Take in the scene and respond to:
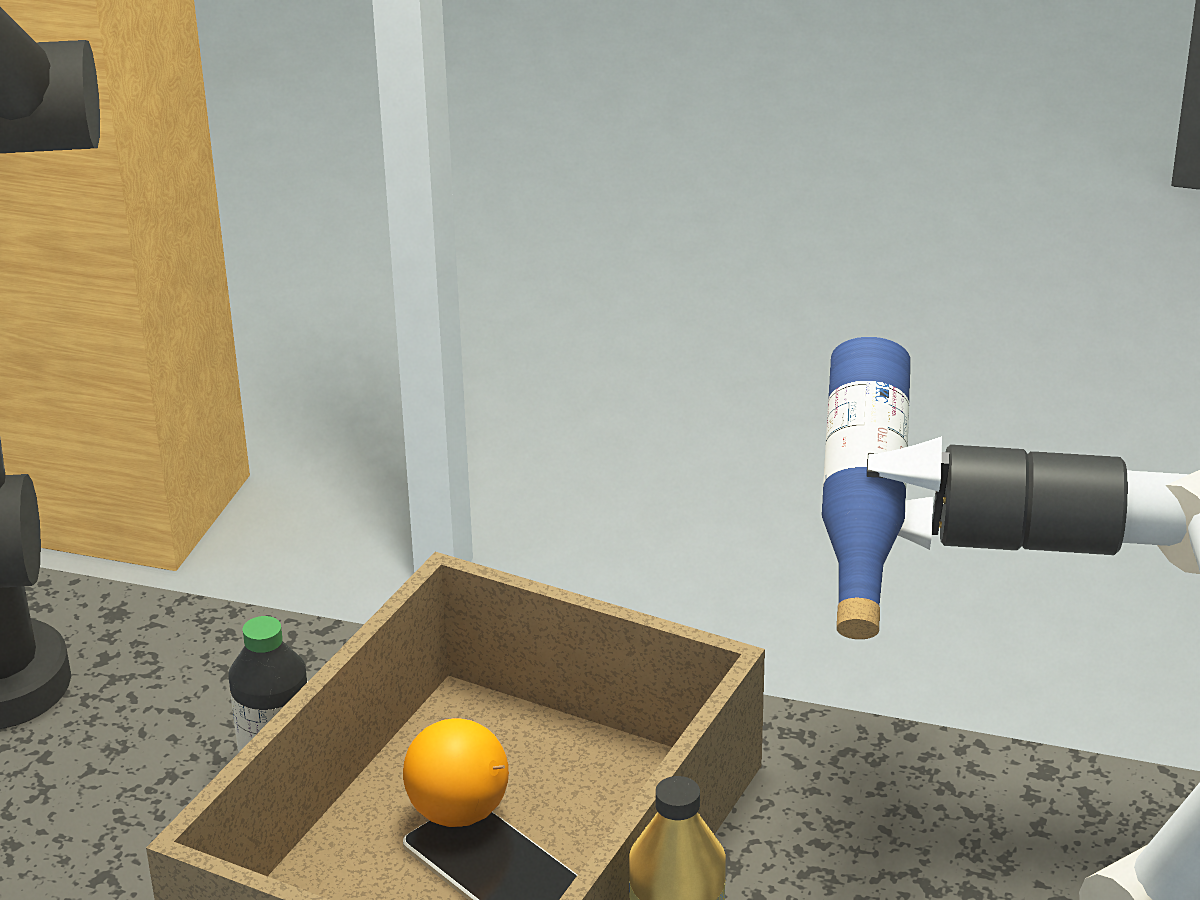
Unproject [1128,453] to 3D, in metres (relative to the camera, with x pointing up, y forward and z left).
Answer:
(-0.006, 3.648, -0.835)

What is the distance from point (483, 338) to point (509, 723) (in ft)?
6.916

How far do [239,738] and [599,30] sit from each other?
3.477m

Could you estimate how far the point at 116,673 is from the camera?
1.989m

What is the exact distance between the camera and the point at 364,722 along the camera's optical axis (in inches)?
73.02

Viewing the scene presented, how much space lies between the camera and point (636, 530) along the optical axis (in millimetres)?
3491

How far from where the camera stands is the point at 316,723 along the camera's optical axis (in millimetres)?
1783

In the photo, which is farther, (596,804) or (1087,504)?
(596,804)

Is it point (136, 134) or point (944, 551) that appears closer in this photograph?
point (136, 134)

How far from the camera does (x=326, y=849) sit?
70.68 inches

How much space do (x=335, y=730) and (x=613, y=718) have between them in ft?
0.780

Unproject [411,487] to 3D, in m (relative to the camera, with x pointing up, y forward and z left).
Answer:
(-0.054, 3.295, 0.269)

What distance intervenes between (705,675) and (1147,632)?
1.587m

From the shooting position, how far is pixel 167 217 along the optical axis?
10.549 ft

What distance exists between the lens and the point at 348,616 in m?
3.321

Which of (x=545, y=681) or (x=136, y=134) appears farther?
(x=136, y=134)

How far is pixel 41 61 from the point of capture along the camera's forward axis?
1.875m

